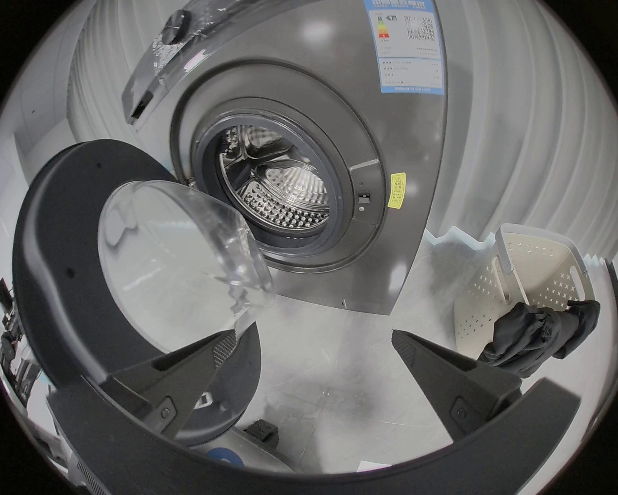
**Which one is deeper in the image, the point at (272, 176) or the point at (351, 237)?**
The point at (272, 176).

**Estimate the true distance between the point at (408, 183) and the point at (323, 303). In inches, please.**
20.3 in.

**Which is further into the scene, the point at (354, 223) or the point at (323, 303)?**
The point at (323, 303).

